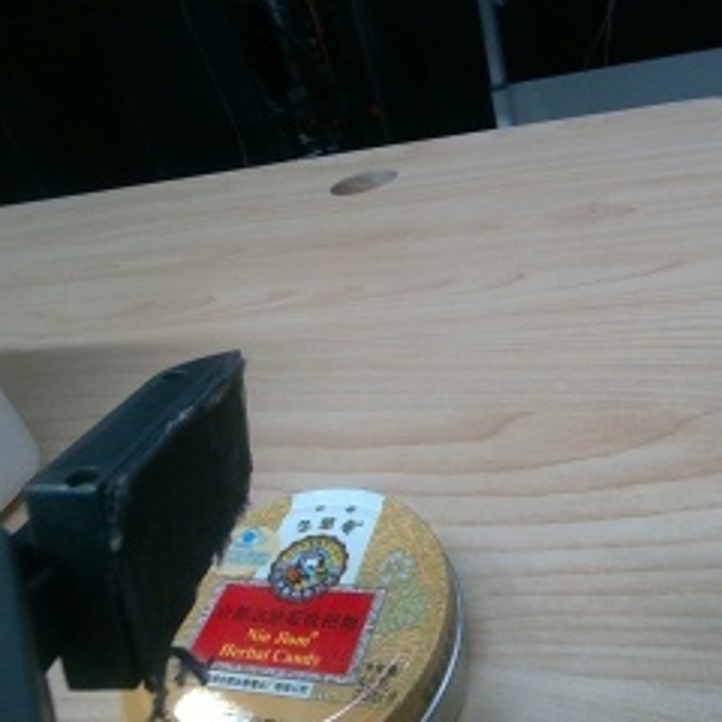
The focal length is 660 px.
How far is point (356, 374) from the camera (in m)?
0.255
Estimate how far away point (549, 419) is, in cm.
20.8
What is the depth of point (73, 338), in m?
0.346
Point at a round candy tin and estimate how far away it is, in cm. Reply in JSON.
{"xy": [317, 639], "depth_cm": 13.0}
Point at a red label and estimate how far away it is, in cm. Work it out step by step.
Location: (263, 633)
Endpoints: (280, 670), (286, 601)
Span in pixels = √((286 − 280)² + (670 − 601)²) = 69 px
Real span ≈ 1.4 cm
Depth = focal length × real span ÷ span in pixels = 660 × 1.4 ÷ 69 = 13.4 cm
